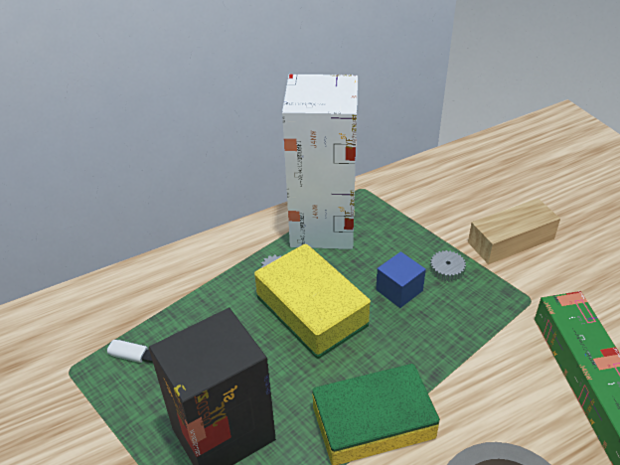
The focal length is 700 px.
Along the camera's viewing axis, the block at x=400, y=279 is seventy-three centimetres out.
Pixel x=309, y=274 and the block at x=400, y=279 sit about nine centimetres from each other.
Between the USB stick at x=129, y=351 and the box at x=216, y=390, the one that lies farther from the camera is the USB stick.
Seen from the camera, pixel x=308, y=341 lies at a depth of sixty-nine centimetres.
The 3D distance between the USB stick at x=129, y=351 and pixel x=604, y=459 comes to forty-five centimetres.
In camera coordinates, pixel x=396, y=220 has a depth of eighty-four centimetres.
